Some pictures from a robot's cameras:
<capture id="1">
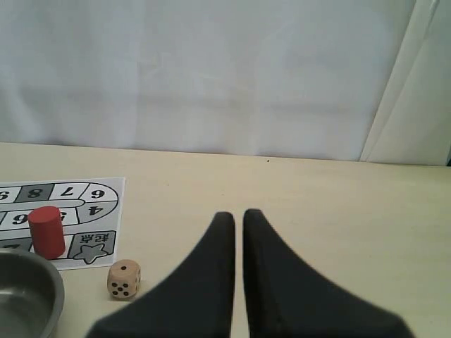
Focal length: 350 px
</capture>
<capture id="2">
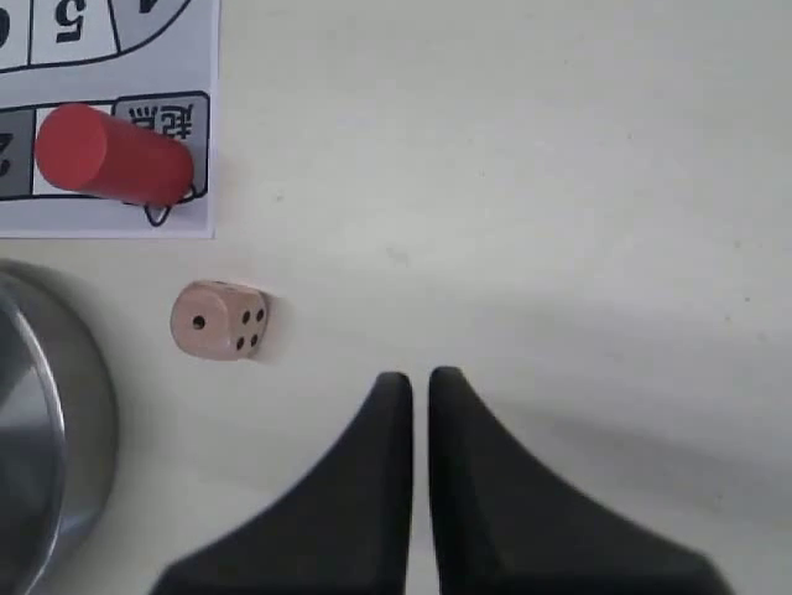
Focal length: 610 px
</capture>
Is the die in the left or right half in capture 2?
Left
